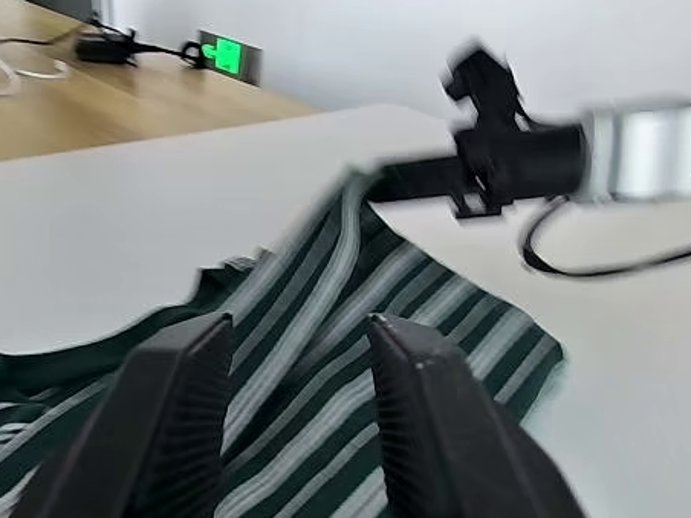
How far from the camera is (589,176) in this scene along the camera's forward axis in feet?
0.989

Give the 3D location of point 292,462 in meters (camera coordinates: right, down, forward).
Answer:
(-0.023, 0.091, 0.198)

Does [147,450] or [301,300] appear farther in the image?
[301,300]

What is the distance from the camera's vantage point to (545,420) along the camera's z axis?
0.865 ft

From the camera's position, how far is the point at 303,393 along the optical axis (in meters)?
0.229

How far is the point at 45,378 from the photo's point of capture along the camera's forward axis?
0.206 metres

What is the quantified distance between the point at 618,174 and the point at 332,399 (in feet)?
0.726

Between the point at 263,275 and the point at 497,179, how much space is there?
0.156 meters

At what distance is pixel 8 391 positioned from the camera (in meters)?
0.198

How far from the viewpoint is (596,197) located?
1.019 feet

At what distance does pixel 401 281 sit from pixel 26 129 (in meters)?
0.441

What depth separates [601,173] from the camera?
300 millimetres

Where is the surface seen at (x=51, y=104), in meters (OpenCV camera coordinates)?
(-0.353, -0.184, 0.553)

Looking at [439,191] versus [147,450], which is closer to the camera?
[147,450]

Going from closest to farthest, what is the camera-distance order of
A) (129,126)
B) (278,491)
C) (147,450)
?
(147,450) < (278,491) < (129,126)

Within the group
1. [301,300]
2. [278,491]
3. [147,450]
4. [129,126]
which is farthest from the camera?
[129,126]

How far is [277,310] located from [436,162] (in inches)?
5.55

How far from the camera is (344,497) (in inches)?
7.48

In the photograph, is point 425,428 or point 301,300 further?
point 301,300

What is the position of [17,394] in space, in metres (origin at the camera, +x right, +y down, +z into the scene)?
(-0.150, 0.062, 0.198)

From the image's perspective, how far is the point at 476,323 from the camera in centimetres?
29.1

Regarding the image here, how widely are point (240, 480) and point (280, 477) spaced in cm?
1.7

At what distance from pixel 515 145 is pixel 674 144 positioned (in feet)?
0.281
